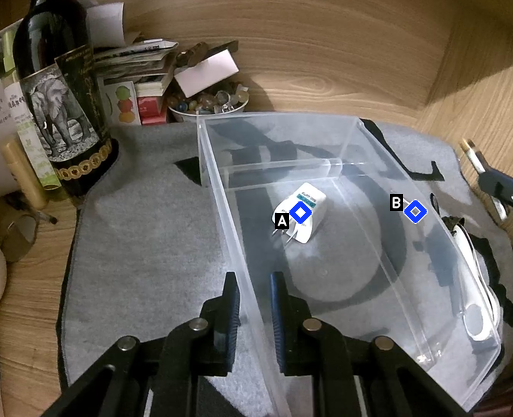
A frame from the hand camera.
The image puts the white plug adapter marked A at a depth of 176 mm.
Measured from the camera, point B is 162 mm away.
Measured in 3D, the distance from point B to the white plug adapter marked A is 98 mm.
